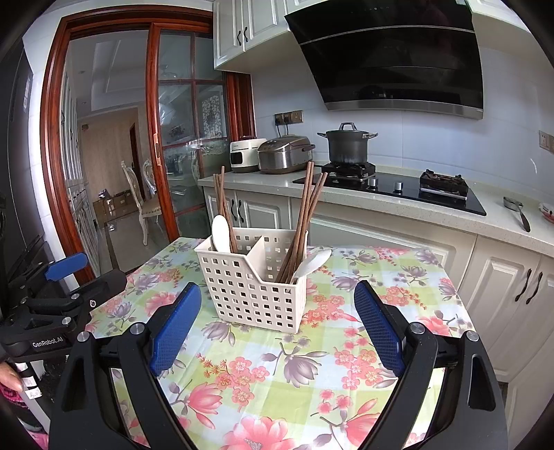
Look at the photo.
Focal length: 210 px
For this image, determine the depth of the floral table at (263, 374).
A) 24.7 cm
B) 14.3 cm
A)
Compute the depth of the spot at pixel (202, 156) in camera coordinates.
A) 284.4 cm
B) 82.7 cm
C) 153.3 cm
C)
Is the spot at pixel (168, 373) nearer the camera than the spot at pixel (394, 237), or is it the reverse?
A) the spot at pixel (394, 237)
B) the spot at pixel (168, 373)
B)
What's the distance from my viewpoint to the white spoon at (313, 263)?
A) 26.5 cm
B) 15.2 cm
A)
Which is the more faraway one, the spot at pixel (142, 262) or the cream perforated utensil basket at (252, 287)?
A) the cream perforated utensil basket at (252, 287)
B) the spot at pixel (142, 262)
B)
